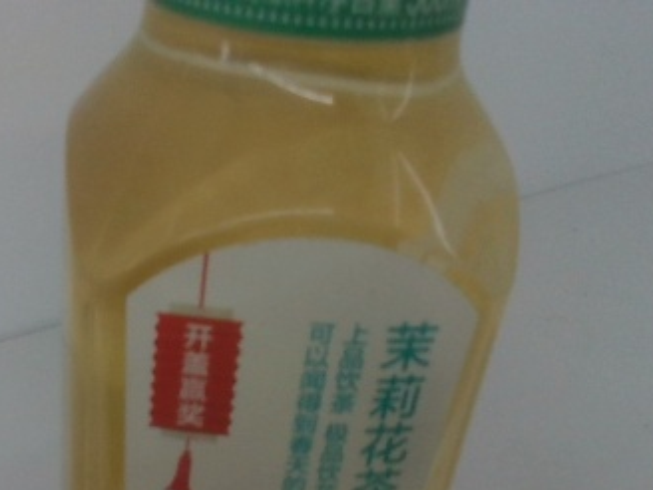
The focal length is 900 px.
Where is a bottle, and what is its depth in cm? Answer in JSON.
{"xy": [259, 421], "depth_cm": 11.5}
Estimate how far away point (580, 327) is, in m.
0.357
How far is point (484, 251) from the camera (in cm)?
40.6
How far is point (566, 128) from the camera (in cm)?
45.5
